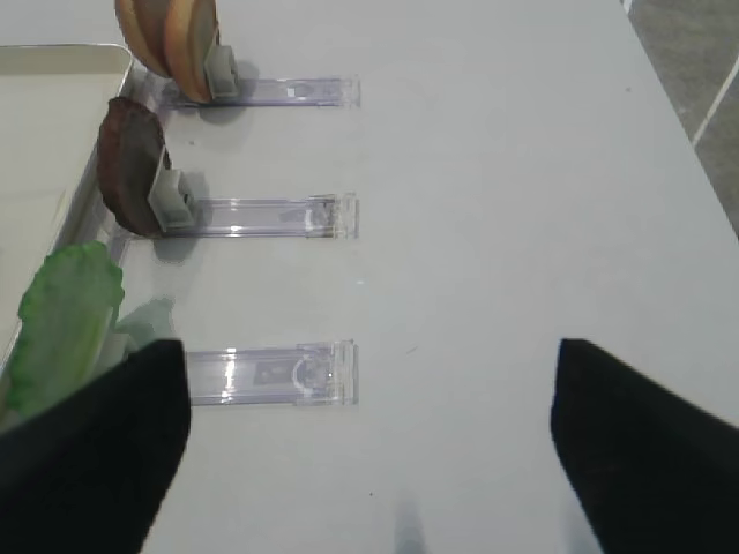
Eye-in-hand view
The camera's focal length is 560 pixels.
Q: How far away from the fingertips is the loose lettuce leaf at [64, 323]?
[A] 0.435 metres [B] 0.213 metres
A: B
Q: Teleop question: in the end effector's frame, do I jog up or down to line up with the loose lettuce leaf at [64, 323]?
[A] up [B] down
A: B
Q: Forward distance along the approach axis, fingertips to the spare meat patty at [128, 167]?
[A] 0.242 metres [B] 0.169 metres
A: A
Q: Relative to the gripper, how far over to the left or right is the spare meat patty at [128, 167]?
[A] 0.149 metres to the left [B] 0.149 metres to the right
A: A
